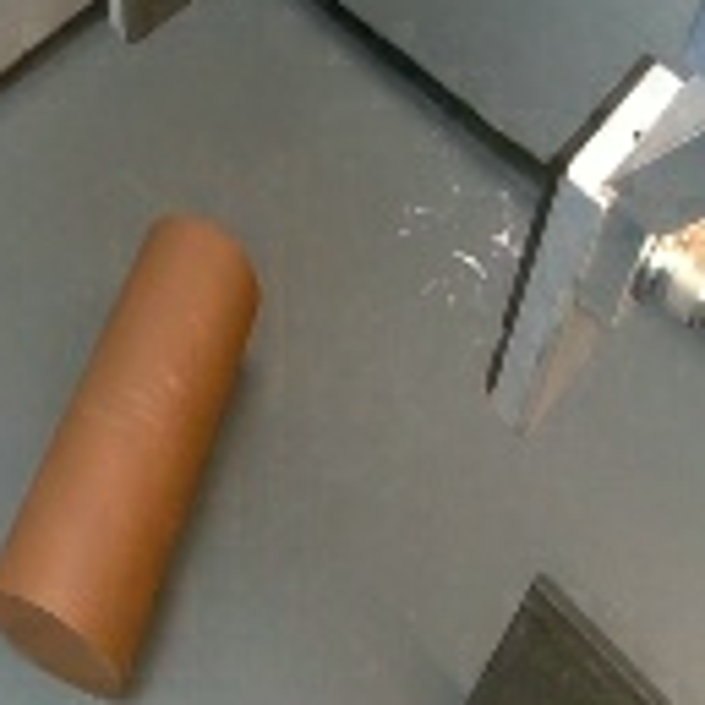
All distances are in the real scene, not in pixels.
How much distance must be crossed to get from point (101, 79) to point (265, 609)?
0.184 metres

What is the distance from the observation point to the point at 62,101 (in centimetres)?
33.1

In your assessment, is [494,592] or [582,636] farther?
[494,592]

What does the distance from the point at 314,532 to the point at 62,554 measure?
0.260 feet

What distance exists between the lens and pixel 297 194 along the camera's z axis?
318 mm

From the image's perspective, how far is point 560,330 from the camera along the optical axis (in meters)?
0.119

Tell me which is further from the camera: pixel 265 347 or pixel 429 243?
pixel 429 243

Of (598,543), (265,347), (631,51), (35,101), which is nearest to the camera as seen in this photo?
(598,543)

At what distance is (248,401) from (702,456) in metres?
0.144

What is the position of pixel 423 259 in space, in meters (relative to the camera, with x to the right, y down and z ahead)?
(0.025, -0.025, 0.308)

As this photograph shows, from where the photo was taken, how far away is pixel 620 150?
107 millimetres

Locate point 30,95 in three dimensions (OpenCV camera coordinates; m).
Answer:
(-0.129, -0.077, 0.331)

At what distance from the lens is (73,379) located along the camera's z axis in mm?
273

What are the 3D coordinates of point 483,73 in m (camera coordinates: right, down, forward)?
(0.049, -0.080, 0.331)

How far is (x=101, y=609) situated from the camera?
20.3 cm

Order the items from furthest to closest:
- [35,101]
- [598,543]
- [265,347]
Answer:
[35,101]
[265,347]
[598,543]

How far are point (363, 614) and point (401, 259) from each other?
0.102 m

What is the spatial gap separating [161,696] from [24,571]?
0.166 feet

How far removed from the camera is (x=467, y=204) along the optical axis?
32.2cm

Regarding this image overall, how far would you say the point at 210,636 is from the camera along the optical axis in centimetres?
23.9

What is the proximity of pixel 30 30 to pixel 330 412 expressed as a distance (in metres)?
0.175

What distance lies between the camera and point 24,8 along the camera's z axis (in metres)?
0.330

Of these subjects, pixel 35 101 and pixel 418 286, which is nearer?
pixel 418 286
